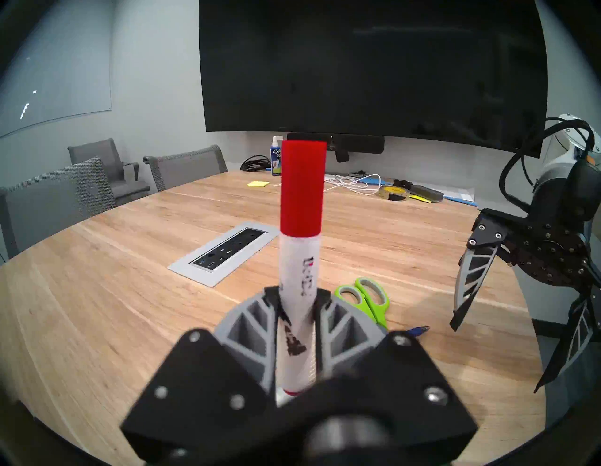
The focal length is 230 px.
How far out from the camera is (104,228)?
0.567m

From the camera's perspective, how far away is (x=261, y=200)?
77.4 centimetres

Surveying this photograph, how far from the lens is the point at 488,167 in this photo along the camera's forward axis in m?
0.881

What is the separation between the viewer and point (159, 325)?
0.289 m

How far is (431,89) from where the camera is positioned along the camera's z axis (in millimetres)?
780

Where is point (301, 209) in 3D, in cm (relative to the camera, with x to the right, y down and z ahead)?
(0.1, -0.8, 8.6)

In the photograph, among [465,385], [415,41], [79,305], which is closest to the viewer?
[465,385]

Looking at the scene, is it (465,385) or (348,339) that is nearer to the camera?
(348,339)

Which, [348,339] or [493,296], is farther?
[493,296]

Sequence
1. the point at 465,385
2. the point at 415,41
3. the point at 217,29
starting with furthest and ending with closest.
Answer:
the point at 217,29, the point at 415,41, the point at 465,385

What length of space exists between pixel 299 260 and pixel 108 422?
27.2 cm

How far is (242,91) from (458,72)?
98.3 centimetres

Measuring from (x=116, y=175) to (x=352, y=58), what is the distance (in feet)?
7.487

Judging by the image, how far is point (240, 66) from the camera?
1066 mm

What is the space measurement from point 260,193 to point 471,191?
2.952ft

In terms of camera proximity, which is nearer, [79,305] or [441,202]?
[79,305]

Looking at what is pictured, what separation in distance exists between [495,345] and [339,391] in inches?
13.58

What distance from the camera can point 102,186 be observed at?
756 millimetres

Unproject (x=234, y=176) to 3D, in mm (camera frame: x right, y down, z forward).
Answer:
(-325, -276, 1126)

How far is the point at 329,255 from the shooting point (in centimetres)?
46.3

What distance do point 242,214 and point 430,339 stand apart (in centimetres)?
54.5

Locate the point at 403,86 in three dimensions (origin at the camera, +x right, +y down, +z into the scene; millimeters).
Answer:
(409, -567, 817)

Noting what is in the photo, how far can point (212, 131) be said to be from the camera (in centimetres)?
130.7
